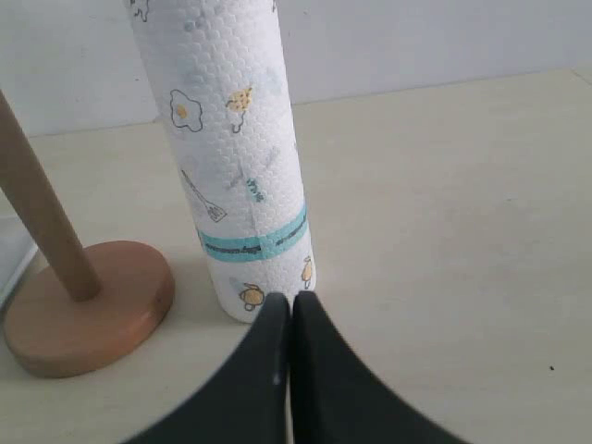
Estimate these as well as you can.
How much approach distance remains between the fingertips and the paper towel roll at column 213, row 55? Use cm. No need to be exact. 15 cm in the pointing direction.
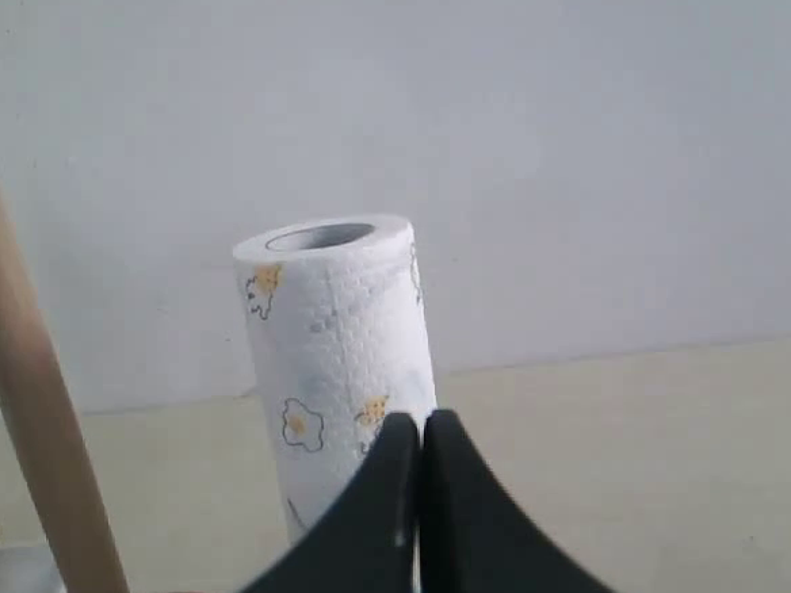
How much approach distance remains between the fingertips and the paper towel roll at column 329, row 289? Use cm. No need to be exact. 15 cm in the pointing direction.
